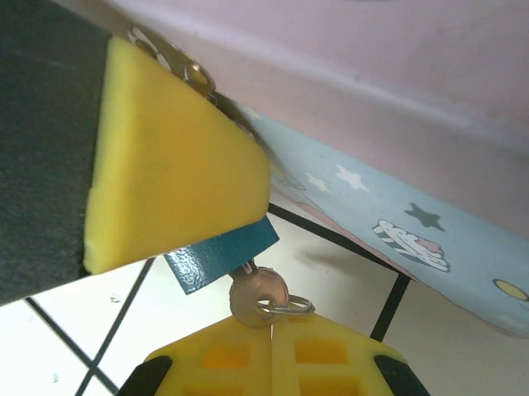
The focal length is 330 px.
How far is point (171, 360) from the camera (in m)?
0.063
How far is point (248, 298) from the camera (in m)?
0.080
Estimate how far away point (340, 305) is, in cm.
11.5
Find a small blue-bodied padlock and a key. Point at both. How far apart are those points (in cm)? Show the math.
Small blue-bodied padlock: at (219, 255), depth ≈ 7.7 cm
Key: at (257, 299), depth ≈ 8.0 cm
Gap across the image ≈ 1.4 cm
Depth gap = 8.0 - 7.7 = 0.3 cm
Total distance = √(gap across the image² + depth gap²) = √(1.4² + 0.3²) = 1.4 cm
